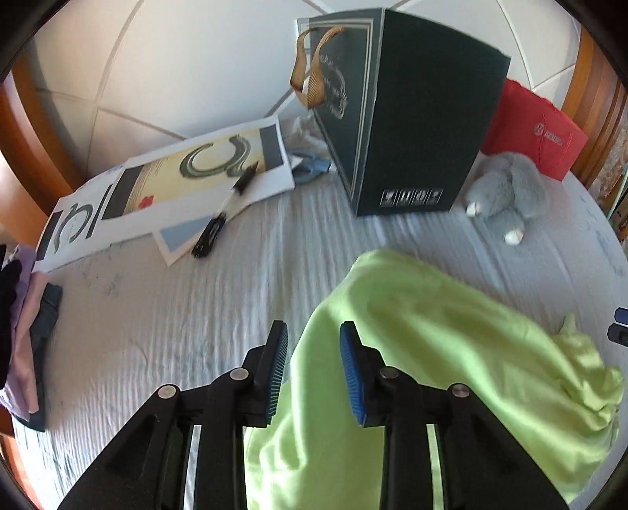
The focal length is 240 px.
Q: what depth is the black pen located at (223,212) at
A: 23.4 cm
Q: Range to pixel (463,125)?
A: 13.7 cm
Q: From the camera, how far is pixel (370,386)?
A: 7.3 cm
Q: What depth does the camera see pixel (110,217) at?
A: 25.1 cm
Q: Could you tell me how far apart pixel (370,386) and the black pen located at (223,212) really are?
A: 21.8 cm
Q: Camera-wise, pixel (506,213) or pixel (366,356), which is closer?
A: pixel (366,356)
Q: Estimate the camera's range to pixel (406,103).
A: 12.5 cm
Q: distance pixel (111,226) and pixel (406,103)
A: 36.2 cm
